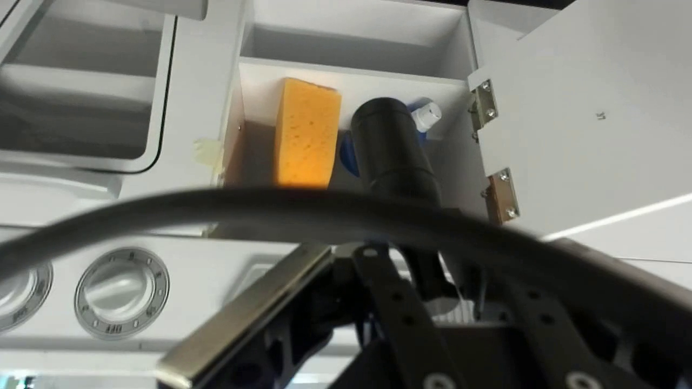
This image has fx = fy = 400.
Question: Is the shelf at 259,97 nearer the camera than the faintly ringed black cylinder at 392,143, or is it the reverse? Tell me briefly.
Answer: The closer one is the faintly ringed black cylinder.

Question: Is the flat white door at 584,129 nearer the camera than the spot at 562,360, or is it the reverse? Tell me briefly.
Answer: The closer one is the spot at 562,360.

Question: Is the spot at 301,120 nearer the camera than the spot at 643,53, or is it the reverse? Tell me briefly.
Answer: The closer one is the spot at 643,53.

Question: Is the spot at 23,138 nearer the camera than the spot at 121,194, or is it the reverse? Tell me briefly.
Answer: The closer one is the spot at 121,194.

